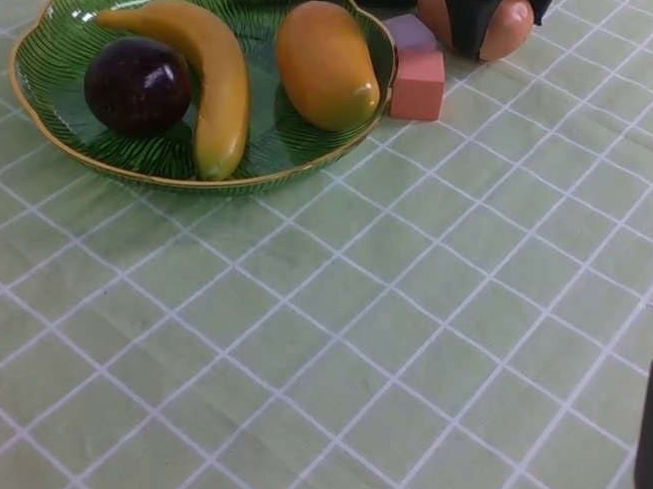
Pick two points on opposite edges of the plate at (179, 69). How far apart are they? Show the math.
Real size ≈ 24.8 cm
Edge pixels: (16, 43), (388, 104)
Apparent size = sqrt((388 - 16)^2 + (104 - 43)^2) = 377 px
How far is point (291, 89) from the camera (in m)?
0.600
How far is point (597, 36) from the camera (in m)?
0.782
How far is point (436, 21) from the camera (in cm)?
68.1
